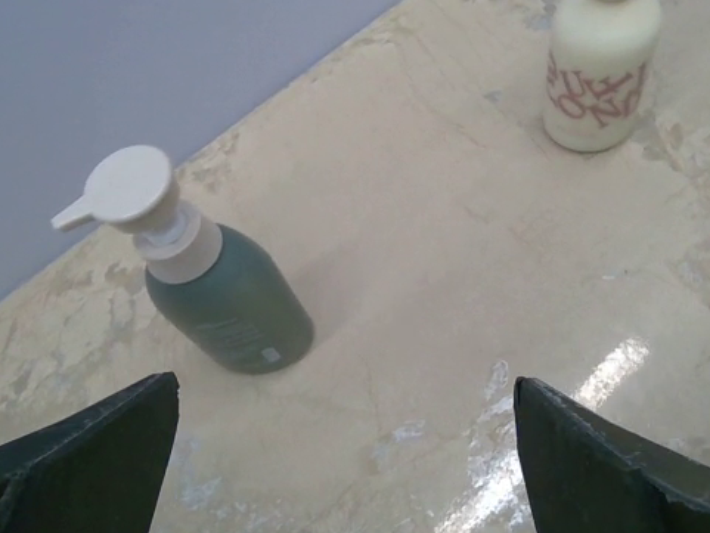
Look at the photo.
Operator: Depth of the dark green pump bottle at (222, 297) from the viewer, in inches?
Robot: 13.8 inches
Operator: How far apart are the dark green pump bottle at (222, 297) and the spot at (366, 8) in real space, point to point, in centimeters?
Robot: 41.4 centimeters
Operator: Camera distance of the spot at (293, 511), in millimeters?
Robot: 395 millimeters
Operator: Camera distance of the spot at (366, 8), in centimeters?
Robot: 62.6 centimeters
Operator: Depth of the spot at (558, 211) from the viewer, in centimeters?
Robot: 47.2 centimeters
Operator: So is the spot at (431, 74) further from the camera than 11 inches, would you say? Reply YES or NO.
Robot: YES
